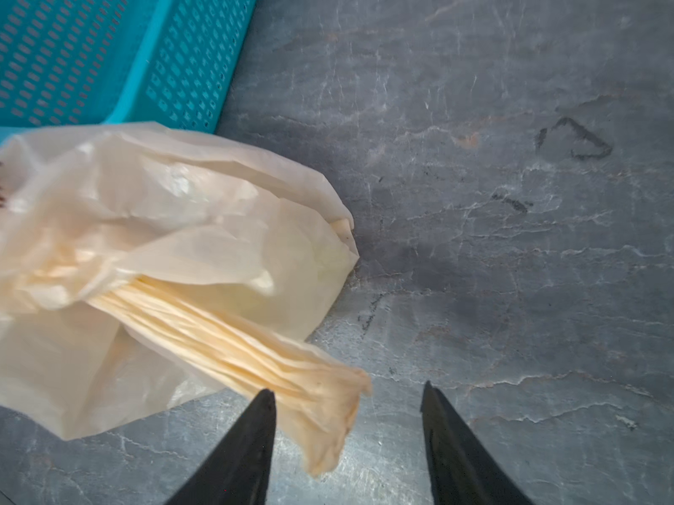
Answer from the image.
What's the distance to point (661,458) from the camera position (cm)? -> 16
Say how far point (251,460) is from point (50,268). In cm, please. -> 9
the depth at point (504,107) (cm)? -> 23
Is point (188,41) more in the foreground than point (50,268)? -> no
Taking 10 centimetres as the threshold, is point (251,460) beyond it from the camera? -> no
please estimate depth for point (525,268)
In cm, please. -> 20
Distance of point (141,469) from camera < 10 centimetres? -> no
